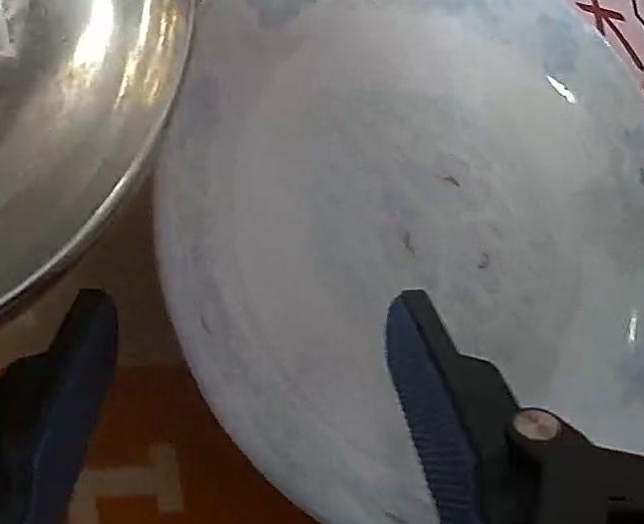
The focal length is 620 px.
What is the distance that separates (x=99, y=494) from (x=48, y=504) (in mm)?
57

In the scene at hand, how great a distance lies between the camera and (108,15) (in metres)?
0.10

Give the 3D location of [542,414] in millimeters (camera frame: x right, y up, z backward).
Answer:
(32, -23, -85)

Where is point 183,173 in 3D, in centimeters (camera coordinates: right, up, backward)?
(-2.9, 1.9, -12.8)

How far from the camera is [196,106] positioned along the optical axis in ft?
0.43

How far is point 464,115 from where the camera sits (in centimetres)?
18.3

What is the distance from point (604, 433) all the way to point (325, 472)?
8.9cm

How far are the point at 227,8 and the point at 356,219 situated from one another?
64 millimetres

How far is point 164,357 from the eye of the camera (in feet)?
0.45

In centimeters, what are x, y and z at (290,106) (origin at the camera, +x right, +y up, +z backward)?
(-0.8, 4.0, -15.6)

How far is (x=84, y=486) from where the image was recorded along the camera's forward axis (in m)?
0.12

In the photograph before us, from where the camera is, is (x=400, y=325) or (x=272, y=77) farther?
(x=272, y=77)

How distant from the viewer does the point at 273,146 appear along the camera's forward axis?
0.15 metres

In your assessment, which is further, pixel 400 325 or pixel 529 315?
pixel 529 315

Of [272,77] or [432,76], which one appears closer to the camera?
[272,77]

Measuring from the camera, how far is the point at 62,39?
98 mm

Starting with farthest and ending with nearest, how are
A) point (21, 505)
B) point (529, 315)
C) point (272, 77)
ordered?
point (529, 315)
point (272, 77)
point (21, 505)

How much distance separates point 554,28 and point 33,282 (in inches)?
7.29

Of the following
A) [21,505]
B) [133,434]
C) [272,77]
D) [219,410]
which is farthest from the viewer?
[272,77]

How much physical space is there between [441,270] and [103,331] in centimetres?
10.0

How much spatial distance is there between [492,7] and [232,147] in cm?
10.4

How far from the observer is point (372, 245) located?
0.541ft

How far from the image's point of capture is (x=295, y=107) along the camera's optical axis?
157 millimetres
